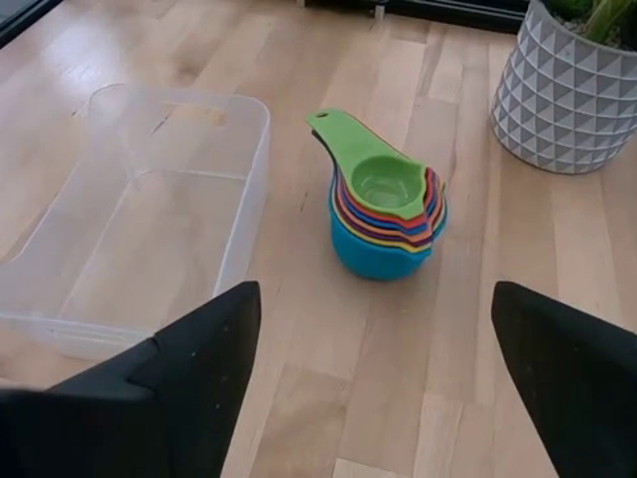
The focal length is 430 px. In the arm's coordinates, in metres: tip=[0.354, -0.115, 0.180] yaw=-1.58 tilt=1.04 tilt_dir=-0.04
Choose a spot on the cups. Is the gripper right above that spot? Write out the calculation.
Cups: pixel (384, 214)
Spot straight below the gripper: (333, 462)
Gap right in the picture ≈ 0.029 m
Gap up in the picture ≈ 0.136 m
Picture right, in the arm's axes = (cos(yaw), sin(yaw)) = (cos(-1.58), sin(-1.58)) = (-0.009, -1.000)
Picture up, in the arm's axes = (-sin(yaw), cos(yaw)) = (1.000, -0.009)
Move = gap right × picture right + gap up × picture up = 0.029 × (-0.009, -1.000) + 0.136 × (1.000, -0.009) = (0.136, -0.030) m
Goal = tip + move = (0.354, -0.115) + (0.136, -0.030) = (0.490, -0.145) m
Distance to move = √(0.136² + (-0.030)²) = 0.139 m
Lined up (within 0.02 m)? 0.139 ≥ 0.02, so no
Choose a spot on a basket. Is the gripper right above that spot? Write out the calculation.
Basket: pixel (126, 219)
Spot straight below the gripper: (333, 462)
Gap right in the picture ≈ -0.175 m
Gap up in the picture ≈ 0.178 m
Picture right, in the arm's axes = (cos(yaw), sin(yaw)) = (cos(-1.58), sin(-1.58)) = (-0.009, -1.000)
Picture up, in the arm's axes = (-sin(yaw), cos(yaw)) = (1.000, -0.009)
Move = gap right × picture right + gap up × picture up = -0.175 × (-0.009, -1.000) + 0.178 × (1.000, -0.009) = (0.180, 0.173) m
Goal = tip + move = (0.354, -0.115) + (0.180, 0.173) = (0.534, 0.058) m
Distance to move = √(0.180² + 0.173²) = 0.250 m
Lined up (within 0.02 m)? 0.250 ≥ 0.02, so no
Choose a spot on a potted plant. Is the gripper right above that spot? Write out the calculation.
Potted plant: pixel (596, 80)
Spot straight below the gripper: (333, 462)
Gap right in the picture ≈ 0.196 m
Gap up in the picture ≈ 0.249 m
Picture right, in the arm's axes = (cos(yaw), sin(yaw)) = (cos(-1.58), sin(-1.58)) = (-0.009, -1.000)
Picture up, in the arm's axes = (-sin(yaw), cos(yaw)) = (1.000, -0.009)
Move = gap right × picture right + gap up × picture up = 0.196 × (-0.009, -1.000) + 0.249 × (1.000, -0.009) = (0.247, -0.198) m
Goal = tip + move = (0.354, -0.115) + (0.247, -0.198) = (0.601, -0.313) m
Distance to move = √(0.247² + (-0.198)²) = 0.317 m
Lined up (within 0.02 m)? 0.317 ≥ 0.02, so no
